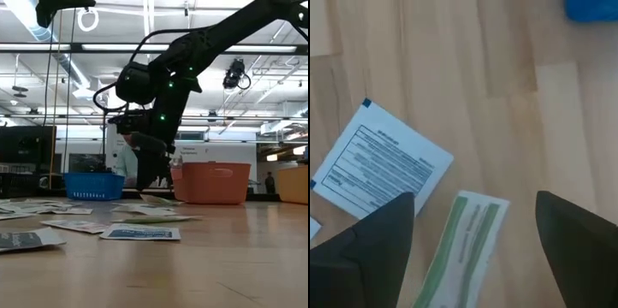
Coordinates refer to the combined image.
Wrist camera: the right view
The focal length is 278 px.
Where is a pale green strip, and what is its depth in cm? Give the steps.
Location: (462, 248)
Endpoints: (437, 246), (487, 263)
Size in the image = √((487 - 437)² + (263 - 246)²) = 53 px
Actual size ≈ 2.6 cm
Distance from the camera = focal length · actual size / size in the image = 278 · 2.6 / 53 = 13.6 cm
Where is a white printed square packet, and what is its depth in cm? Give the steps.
Location: (383, 171)
Endpoints: (335, 141), (426, 201)
Size in the image = √((426 - 335)² + (201 - 141)²) = 109 px
Actual size ≈ 5.1 cm
Distance from the camera = focal length · actual size / size in the image = 278 · 5.1 / 109 = 13.0 cm
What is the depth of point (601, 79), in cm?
14.4
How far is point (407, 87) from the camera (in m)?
0.132
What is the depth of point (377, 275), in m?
0.066
